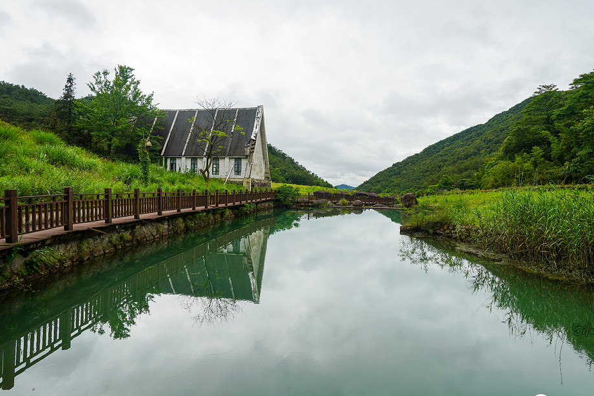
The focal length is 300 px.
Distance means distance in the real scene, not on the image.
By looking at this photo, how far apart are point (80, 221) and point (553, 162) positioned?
1361 inches

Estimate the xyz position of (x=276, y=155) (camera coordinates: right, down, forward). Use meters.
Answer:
(-4.57, -9.18, 63.29)

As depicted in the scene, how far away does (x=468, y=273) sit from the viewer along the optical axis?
8.02m

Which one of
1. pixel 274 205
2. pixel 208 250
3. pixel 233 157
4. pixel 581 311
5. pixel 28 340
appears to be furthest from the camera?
pixel 274 205

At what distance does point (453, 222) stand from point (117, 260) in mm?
12139

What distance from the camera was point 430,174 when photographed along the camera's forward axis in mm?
51448

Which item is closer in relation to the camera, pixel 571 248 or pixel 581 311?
pixel 581 311

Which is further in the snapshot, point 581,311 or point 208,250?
point 208,250

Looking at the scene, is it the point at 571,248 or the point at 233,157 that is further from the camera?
the point at 233,157

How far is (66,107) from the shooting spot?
21877 millimetres

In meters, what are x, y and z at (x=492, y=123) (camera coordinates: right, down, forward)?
(43.31, -16.67, 66.15)

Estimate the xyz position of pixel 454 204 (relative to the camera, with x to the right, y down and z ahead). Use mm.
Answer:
(7767, 300, 14816)

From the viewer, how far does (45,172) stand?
8.92m

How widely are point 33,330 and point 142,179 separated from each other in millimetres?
10947

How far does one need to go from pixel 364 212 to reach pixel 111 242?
22.2 m

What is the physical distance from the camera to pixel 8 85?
104 feet

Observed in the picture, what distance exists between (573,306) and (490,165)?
34.6m

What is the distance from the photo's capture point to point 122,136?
73.0 feet

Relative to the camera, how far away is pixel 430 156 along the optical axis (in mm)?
68891

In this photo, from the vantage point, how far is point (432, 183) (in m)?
44.9

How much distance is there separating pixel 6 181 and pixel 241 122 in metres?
21.6

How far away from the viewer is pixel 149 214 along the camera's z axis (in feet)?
33.0

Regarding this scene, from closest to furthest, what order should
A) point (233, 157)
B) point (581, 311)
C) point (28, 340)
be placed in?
point (28, 340) < point (581, 311) < point (233, 157)
